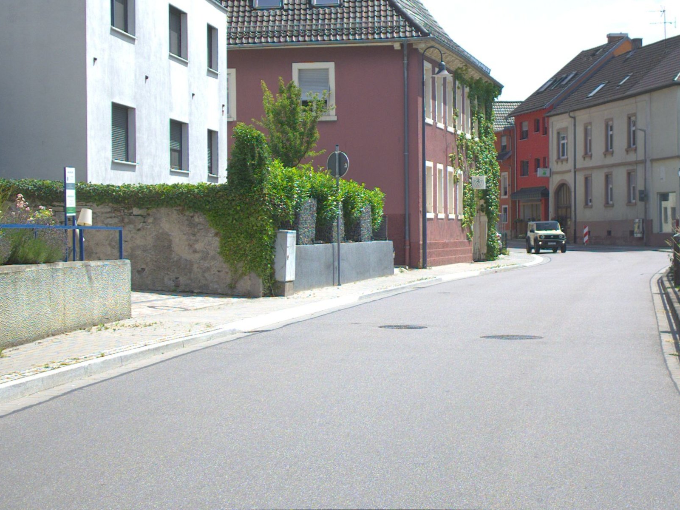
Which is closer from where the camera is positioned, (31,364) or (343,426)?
(343,426)

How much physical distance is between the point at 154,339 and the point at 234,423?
6.24 meters

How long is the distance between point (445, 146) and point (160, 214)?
2264 cm

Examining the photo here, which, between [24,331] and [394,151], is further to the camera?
[394,151]

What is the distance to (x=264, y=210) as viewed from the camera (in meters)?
27.8

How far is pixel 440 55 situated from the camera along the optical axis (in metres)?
48.3

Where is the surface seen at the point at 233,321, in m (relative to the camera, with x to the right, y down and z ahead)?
(-1.49, 0.93, 20.29)

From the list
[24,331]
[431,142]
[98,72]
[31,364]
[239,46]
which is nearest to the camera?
[31,364]

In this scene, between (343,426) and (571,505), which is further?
(343,426)

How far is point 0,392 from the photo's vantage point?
1177 cm

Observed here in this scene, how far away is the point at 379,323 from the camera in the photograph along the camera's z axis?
2118 cm

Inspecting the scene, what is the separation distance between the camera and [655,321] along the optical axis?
2199 centimetres

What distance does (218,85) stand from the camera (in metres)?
39.6

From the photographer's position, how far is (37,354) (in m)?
14.9

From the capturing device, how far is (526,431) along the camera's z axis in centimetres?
1054

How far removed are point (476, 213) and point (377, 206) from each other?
1725 cm

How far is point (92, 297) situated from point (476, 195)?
37.5 metres

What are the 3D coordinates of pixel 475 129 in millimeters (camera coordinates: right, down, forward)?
(5106, -4712, 54894)

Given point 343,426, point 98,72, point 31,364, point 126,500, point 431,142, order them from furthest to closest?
1. point 431,142
2. point 98,72
3. point 31,364
4. point 343,426
5. point 126,500

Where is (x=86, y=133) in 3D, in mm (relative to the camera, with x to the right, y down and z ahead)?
(-5204, -2474, 29917)

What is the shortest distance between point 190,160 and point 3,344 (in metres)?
23.4

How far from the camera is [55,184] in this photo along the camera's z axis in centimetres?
2749

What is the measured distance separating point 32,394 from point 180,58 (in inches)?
956
